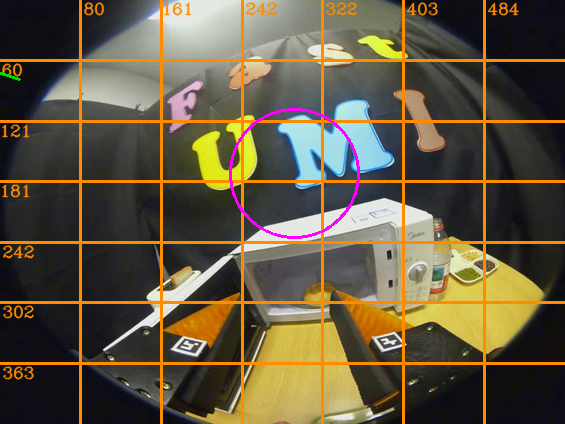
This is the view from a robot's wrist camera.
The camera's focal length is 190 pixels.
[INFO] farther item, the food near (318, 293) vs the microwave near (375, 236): the food
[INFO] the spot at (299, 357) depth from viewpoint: 27 cm
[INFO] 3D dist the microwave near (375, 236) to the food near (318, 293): 20 cm
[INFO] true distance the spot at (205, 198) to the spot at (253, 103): 51 cm
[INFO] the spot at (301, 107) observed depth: 62 cm
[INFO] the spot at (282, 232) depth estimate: 43 cm
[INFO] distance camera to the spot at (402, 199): 56 cm
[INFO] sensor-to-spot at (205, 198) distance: 79 cm
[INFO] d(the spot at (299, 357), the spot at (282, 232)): 32 cm
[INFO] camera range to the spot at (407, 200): 56 cm
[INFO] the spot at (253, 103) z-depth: 69 cm
